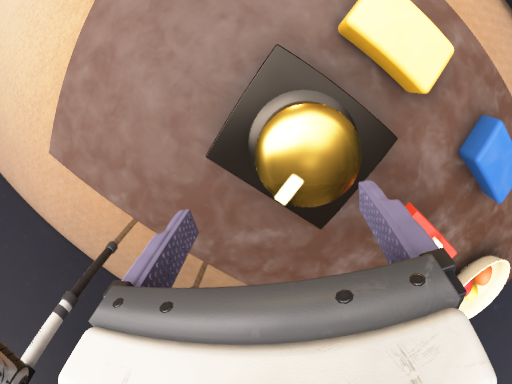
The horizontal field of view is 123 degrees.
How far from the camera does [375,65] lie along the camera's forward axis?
0.761 ft

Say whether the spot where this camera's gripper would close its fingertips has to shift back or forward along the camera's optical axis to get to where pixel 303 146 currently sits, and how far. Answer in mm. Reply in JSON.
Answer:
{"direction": "forward", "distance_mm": 29}

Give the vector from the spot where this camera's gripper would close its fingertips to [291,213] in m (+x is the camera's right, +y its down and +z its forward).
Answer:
(0.038, 0.018, 0.174)

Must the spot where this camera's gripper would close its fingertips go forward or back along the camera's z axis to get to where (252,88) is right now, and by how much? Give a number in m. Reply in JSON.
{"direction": "forward", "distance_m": 0.064}

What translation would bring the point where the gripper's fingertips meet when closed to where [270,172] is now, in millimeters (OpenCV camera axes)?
(0, -27, 41)

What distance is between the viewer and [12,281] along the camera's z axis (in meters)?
0.945

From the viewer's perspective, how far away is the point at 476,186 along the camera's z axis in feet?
0.899

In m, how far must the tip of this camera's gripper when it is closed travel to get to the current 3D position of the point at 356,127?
0.137

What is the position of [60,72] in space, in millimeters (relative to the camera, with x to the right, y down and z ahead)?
(-1192, -729, 970)

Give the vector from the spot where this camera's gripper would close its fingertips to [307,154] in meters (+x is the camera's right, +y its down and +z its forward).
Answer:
(0.029, -0.041, 0.031)

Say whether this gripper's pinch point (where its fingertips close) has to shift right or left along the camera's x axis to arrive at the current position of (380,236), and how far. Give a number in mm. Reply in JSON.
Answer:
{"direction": "right", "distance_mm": 50}

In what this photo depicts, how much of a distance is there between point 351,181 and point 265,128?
86mm

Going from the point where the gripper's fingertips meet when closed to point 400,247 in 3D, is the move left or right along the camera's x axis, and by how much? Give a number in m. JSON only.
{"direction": "right", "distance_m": 0.047}

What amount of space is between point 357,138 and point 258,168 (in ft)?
0.284

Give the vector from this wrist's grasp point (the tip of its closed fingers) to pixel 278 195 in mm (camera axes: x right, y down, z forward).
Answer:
(7, -8, 45)

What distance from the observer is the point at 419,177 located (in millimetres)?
283

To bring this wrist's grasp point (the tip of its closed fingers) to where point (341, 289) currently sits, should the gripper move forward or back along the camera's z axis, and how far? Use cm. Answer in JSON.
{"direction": "back", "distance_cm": 9.6}

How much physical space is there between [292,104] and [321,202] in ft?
0.287

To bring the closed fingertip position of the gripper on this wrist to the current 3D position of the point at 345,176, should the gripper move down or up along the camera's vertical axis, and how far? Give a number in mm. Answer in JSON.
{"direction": "up", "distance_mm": 24}

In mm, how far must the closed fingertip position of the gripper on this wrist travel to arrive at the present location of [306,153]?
59
